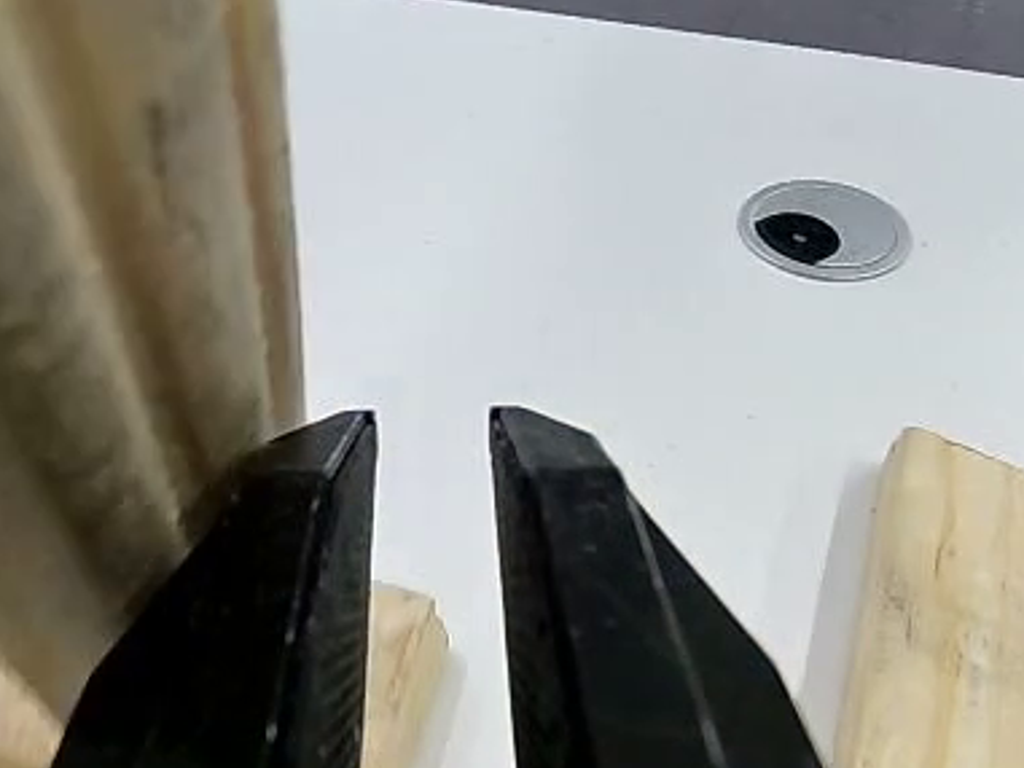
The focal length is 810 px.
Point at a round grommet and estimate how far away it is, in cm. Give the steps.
Position in the image: (821, 226)
Edges: (740, 230), (907, 230)
Size in pixels = 907 − 740 = 167 px
Real size ≈ 5.8 cm
Depth = focal length × real size / size in pixels = 810 × 5.8 / 167 = 28.1 cm
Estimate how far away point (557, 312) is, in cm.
28.2
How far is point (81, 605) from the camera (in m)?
0.074
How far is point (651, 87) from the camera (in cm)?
37.6
